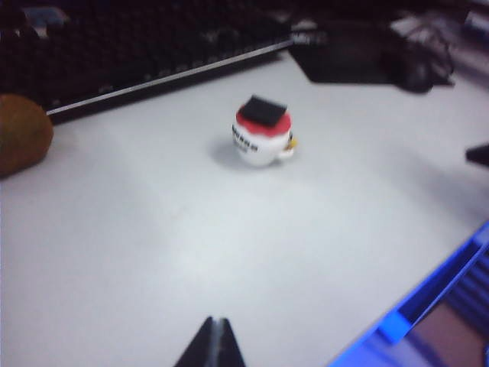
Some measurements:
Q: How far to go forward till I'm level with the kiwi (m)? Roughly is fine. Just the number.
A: 0.19
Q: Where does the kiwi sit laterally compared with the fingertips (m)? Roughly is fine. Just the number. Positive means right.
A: -0.17
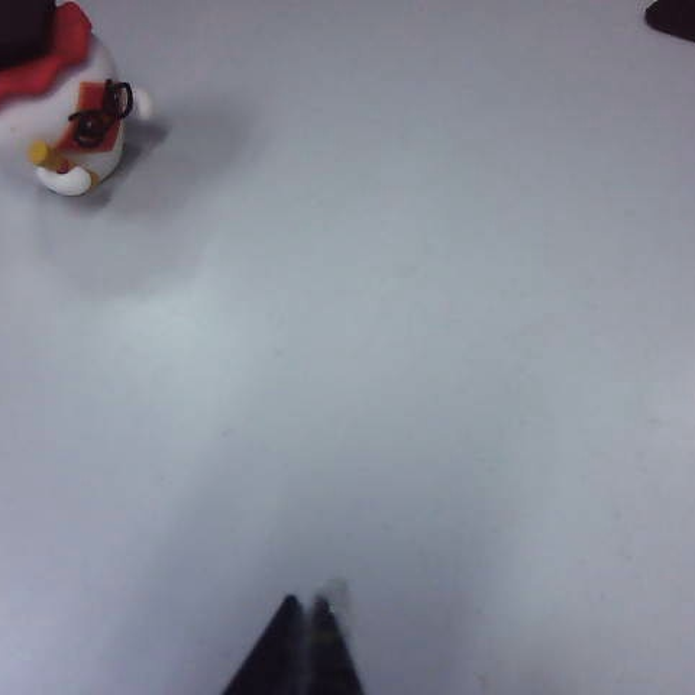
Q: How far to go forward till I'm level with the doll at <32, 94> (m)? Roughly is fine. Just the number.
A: 0.14
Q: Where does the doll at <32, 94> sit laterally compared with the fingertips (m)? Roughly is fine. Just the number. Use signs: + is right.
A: -0.09
